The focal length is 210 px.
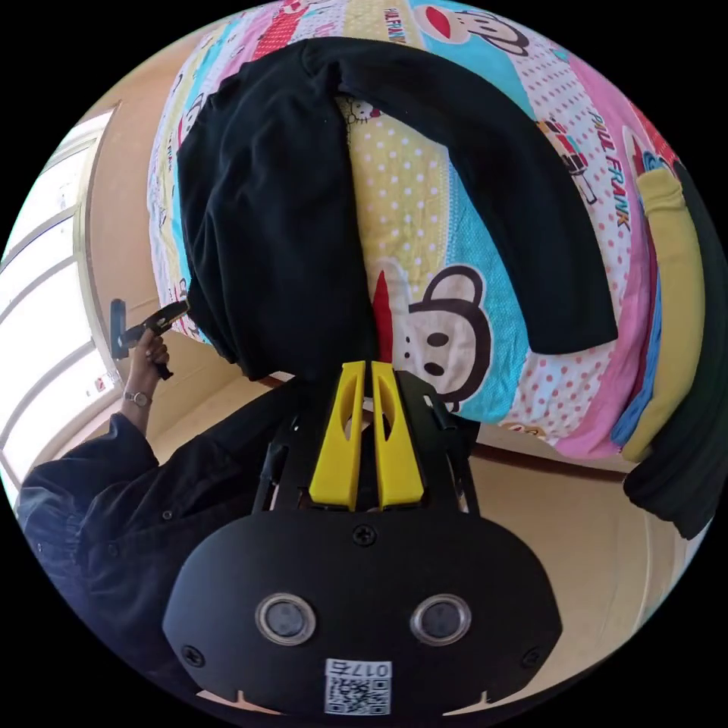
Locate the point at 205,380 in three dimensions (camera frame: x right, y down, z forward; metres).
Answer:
(-1.143, 0.056, 1.282)

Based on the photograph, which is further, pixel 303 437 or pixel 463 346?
pixel 463 346

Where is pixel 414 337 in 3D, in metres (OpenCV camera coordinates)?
(0.063, -0.044, 0.254)

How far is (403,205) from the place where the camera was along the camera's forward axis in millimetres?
189

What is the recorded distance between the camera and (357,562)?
0.039m

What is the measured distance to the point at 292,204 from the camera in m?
0.201

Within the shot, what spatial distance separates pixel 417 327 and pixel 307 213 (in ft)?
0.641

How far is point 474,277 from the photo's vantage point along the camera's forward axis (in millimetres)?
197

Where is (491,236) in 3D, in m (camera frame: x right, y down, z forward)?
(0.132, -0.140, 0.167)

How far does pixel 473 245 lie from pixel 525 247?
5.5 cm

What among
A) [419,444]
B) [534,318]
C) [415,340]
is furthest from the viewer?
[415,340]

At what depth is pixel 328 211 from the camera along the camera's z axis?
0.677ft

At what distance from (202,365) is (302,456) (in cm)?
161.1

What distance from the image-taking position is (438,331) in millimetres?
237

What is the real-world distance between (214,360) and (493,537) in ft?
5.539

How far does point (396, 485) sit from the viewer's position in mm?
62

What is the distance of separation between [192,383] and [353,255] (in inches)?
61.34

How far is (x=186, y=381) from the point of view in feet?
3.849

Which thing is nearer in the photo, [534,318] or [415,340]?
[534,318]

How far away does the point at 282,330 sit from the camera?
31.3cm

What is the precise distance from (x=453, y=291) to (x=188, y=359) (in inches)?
62.34

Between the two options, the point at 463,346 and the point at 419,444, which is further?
the point at 463,346

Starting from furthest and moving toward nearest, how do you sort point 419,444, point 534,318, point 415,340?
point 415,340 → point 534,318 → point 419,444
